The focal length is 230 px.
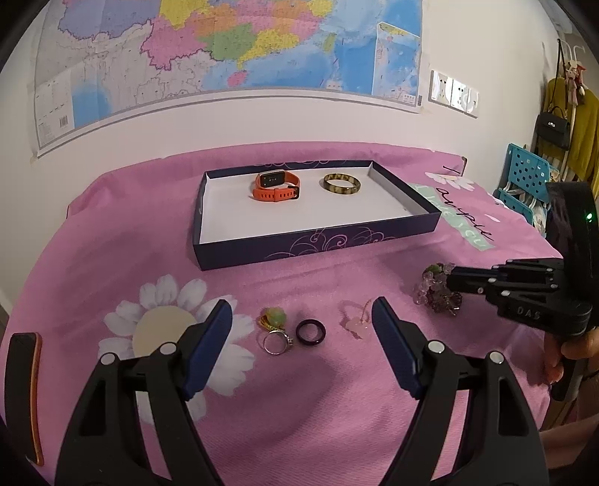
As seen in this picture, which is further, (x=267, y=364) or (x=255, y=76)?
(x=255, y=76)

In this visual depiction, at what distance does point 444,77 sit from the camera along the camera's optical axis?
398 millimetres

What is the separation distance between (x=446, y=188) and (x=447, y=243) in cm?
22.9

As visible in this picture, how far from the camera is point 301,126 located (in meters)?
0.42

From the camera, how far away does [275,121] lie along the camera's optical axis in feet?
1.30

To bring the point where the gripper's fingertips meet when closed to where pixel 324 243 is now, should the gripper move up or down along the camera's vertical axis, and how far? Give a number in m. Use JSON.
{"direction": "up", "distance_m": 0.033}

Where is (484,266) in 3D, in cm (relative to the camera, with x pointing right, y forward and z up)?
(23.4, 22.5, -3.3)

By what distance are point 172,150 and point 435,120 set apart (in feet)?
2.08

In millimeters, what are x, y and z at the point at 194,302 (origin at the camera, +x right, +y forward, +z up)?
(-90, 177, -52)

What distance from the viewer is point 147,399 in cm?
10.2

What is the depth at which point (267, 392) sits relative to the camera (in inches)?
4.91

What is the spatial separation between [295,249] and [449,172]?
0.58m

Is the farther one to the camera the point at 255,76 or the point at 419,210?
the point at 255,76

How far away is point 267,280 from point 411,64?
1.835 feet

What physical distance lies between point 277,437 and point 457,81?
0.78 metres

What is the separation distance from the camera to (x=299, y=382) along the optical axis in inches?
5.20

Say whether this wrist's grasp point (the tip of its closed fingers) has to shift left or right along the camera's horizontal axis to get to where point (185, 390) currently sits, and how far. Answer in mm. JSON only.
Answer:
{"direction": "left", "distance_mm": 37}

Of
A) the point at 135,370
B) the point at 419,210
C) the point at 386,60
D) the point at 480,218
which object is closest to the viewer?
the point at 135,370

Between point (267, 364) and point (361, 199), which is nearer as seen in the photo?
point (267, 364)

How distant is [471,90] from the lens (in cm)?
43.0

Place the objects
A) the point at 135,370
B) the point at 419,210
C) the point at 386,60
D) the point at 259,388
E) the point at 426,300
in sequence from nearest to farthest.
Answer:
1. the point at 135,370
2. the point at 259,388
3. the point at 426,300
4. the point at 419,210
5. the point at 386,60

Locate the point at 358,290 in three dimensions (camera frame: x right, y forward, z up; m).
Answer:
(0.052, 0.200, -0.044)

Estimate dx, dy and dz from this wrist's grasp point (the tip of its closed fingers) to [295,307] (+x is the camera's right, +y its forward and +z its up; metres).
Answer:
(-0.004, 0.052, -0.020)

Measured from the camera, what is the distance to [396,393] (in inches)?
4.84

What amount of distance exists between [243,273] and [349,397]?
141 mm

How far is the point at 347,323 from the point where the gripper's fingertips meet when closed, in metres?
0.06

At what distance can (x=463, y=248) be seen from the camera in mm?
254
